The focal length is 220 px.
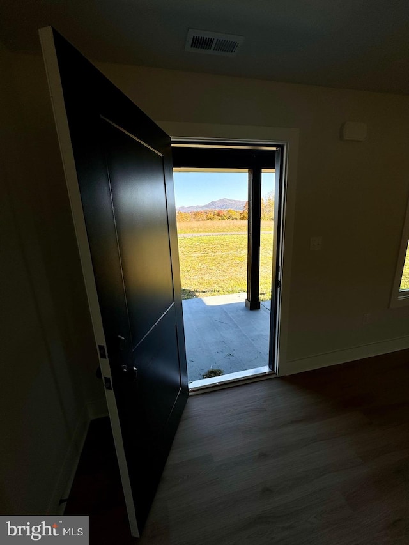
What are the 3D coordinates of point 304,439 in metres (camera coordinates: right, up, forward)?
(0.69, -1.16, 1.50)

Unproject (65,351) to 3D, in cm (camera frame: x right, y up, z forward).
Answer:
(-90, -52, 140)

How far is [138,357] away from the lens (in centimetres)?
102

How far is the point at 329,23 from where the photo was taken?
3.32ft

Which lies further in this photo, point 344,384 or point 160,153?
point 344,384

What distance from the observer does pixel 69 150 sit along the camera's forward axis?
2.08ft

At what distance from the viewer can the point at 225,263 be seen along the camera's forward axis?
5.26 m

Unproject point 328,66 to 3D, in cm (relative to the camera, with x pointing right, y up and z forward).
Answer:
(76, 127, 133)

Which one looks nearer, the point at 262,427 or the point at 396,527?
the point at 396,527

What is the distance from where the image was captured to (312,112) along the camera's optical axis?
159 cm

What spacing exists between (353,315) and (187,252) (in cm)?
392

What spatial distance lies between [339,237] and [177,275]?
57.4 inches

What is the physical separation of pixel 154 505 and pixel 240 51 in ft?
8.20

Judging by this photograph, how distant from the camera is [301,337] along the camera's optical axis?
2049mm

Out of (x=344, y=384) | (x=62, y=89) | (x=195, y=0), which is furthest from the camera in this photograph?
(x=344, y=384)

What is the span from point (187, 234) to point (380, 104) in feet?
13.4

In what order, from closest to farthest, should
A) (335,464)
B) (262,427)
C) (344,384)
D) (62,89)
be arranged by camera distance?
(62,89) → (335,464) → (262,427) → (344,384)

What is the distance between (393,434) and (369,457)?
31 centimetres

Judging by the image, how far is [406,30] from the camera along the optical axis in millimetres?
1060

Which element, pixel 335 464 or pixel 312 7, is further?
pixel 335 464

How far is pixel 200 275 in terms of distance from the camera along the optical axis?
17.0ft

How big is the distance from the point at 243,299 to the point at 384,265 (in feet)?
7.92

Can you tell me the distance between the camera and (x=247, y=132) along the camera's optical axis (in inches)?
59.4
